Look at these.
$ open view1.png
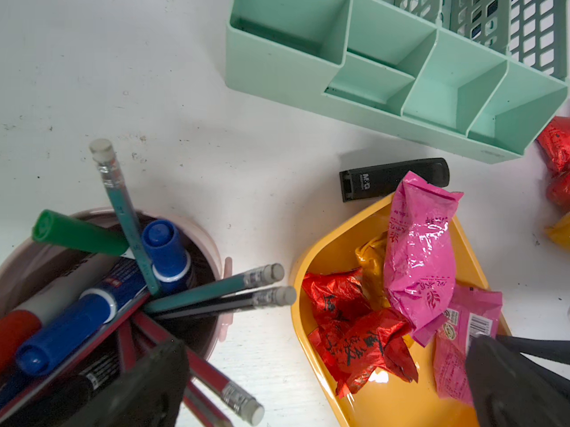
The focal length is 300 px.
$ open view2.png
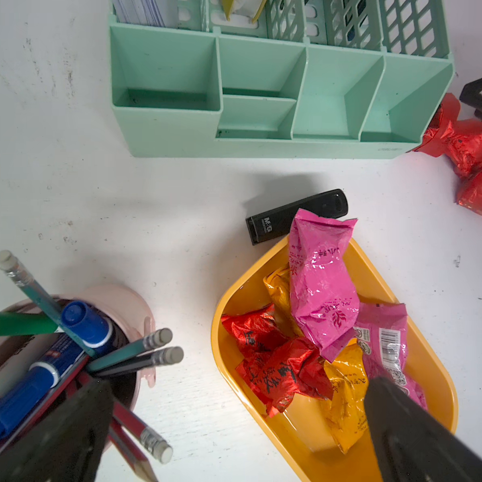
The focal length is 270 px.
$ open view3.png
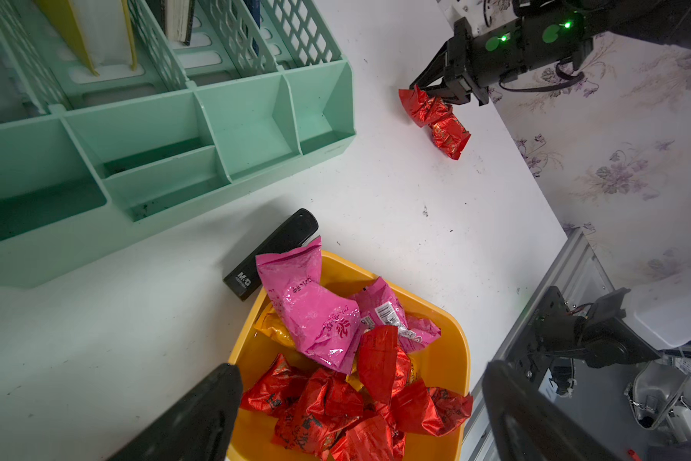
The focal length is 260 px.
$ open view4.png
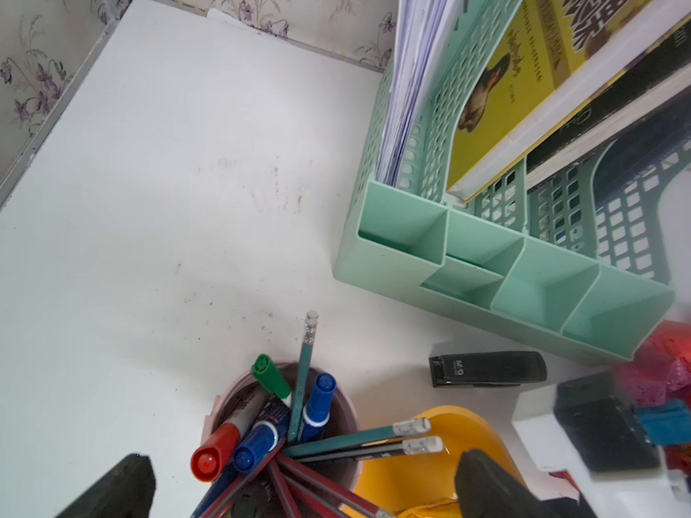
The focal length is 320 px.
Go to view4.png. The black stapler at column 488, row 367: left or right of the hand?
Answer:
Right.
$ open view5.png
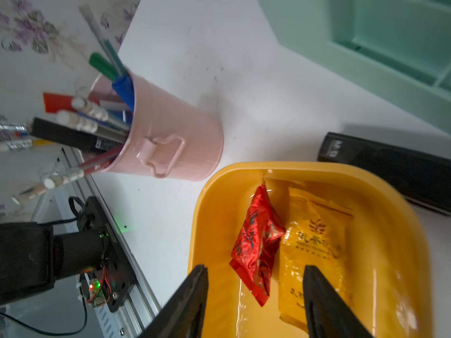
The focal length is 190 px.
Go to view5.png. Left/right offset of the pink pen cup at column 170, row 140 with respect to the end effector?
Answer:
Left by 7.3 cm.
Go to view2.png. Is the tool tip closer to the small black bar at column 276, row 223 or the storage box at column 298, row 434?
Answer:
The small black bar.
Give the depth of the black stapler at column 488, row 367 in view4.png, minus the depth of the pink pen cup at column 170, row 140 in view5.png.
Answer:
15.1 cm.
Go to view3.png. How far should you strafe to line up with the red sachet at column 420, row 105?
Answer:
Right by 8.8 cm.
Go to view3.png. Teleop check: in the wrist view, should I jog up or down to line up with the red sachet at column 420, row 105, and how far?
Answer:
Up by 6.5 cm.
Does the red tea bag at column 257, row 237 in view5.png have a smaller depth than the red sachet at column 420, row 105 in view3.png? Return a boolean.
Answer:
True
